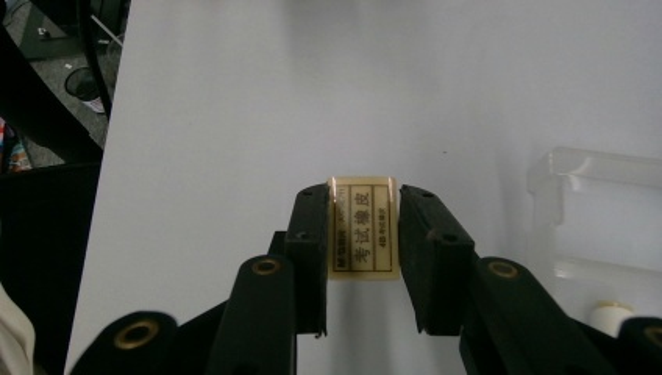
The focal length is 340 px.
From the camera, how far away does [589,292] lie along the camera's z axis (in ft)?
0.425

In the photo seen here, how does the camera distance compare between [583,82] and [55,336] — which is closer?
[583,82]

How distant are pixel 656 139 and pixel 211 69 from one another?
8.31 inches

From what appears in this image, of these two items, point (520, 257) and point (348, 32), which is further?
point (348, 32)

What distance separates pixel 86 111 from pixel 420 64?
1.145 meters

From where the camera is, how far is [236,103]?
0.168 m

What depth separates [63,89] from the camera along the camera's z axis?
1.051 m

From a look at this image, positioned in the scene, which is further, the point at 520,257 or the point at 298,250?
the point at 520,257

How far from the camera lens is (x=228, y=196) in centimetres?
15.3

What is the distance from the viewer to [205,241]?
147mm

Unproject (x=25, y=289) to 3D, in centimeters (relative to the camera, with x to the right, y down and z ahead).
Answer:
(-22.3, 7.5, 24.6)

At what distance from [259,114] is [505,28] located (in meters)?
0.133

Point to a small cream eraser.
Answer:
[363, 227]

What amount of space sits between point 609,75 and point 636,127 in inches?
1.11

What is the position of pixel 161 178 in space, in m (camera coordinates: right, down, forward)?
(-0.079, -0.004, 0.158)

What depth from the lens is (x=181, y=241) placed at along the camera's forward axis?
0.147 meters

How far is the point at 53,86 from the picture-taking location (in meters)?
1.061

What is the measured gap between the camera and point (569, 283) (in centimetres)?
13.1
